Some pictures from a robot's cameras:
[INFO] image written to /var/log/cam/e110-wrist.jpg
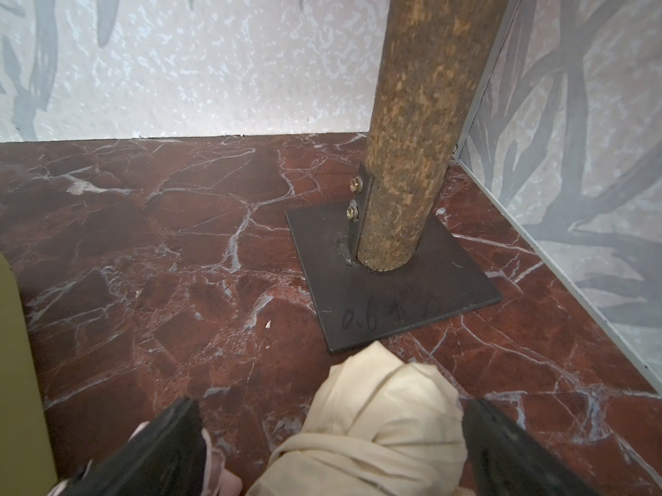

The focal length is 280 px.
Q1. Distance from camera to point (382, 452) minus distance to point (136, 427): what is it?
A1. Close to -5.4 cm.

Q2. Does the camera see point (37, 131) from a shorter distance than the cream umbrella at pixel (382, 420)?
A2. nope

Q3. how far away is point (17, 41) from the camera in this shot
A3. Estimated at 31.5 cm.

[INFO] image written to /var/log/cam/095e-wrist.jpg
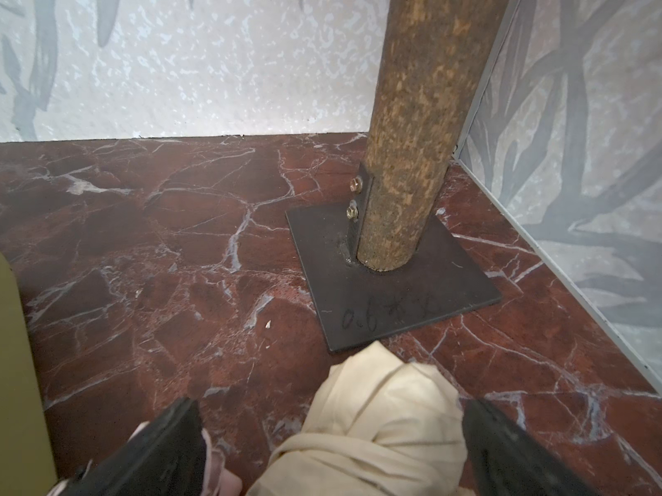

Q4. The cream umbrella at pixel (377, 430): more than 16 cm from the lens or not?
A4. nope

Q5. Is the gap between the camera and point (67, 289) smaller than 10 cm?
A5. nope

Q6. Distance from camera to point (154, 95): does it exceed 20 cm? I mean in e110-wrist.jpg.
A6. yep

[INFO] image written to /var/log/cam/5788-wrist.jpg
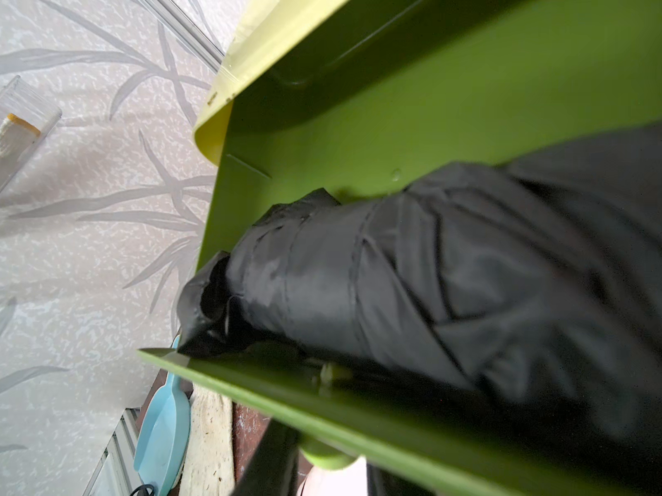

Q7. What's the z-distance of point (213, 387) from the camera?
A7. 8.3 cm from the camera.

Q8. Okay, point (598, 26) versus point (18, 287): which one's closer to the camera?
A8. Closer: point (598, 26)

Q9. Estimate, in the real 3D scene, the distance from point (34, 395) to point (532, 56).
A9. About 77.1 cm, straight-line.

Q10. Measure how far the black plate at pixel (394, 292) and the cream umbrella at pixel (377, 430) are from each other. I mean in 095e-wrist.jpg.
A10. Around 12.1 cm, point to point.

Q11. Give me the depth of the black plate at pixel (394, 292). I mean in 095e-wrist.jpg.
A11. It's 21.8 cm away.

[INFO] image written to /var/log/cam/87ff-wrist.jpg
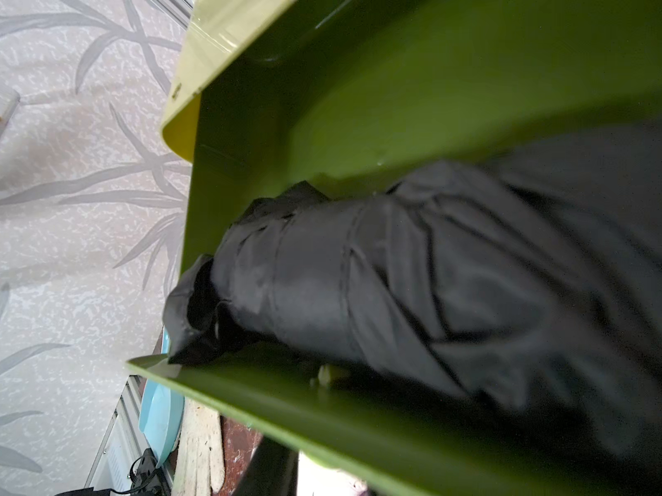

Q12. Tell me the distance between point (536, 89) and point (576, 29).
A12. Somewhere around 1.5 cm.

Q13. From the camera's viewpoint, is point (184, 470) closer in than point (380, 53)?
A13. nope

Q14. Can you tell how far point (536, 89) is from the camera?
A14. Estimated at 7.6 cm.

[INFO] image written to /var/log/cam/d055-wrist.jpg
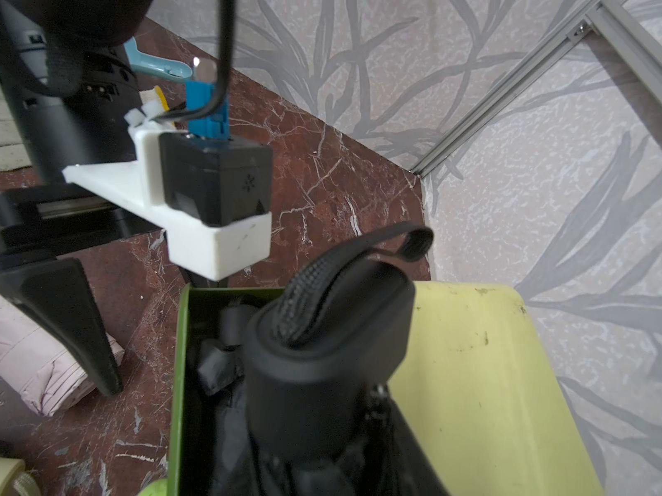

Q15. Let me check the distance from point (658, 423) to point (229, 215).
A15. Just about 45.9 cm.

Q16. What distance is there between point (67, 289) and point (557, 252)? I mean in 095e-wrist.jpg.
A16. Looks like 46.7 cm.

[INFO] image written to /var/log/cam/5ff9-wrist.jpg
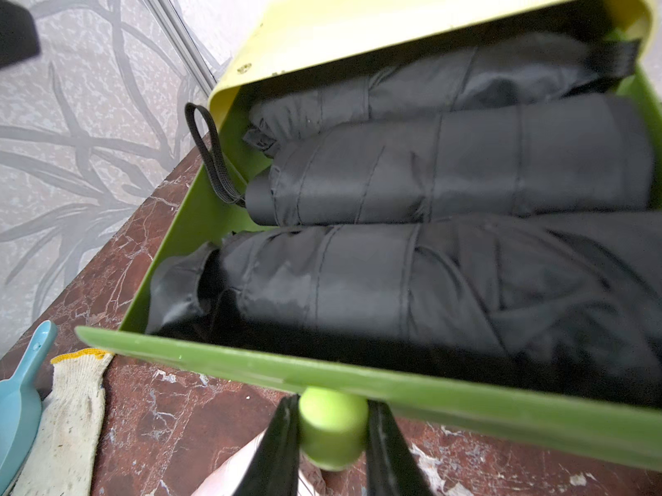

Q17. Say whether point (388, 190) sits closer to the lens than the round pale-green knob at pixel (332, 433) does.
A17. nope

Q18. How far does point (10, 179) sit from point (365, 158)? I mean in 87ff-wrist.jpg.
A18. About 66.6 cm apart.

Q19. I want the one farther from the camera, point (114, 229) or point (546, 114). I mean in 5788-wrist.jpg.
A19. Point (114, 229), I'd say.

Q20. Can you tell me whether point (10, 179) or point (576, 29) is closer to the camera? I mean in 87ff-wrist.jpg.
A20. I'd say point (576, 29).

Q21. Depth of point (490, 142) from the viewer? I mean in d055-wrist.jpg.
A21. It's about 59.4 cm away.

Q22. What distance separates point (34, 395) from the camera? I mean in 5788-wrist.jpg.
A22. Point (34, 395) sits about 49.0 cm away.

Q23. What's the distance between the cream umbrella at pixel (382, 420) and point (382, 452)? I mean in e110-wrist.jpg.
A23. The distance is about 1.0 cm.

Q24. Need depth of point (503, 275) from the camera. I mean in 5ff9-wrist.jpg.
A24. It's roughly 7.3 cm from the lens.

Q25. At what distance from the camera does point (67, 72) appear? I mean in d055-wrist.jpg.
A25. Close to 12.5 cm.

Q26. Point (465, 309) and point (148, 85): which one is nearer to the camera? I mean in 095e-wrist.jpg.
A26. Point (465, 309) sits closer.

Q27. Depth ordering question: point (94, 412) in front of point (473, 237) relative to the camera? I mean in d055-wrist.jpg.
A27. yep

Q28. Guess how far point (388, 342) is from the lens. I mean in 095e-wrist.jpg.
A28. 19.4 cm or so.

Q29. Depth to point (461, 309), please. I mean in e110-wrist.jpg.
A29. Around 21.2 cm.

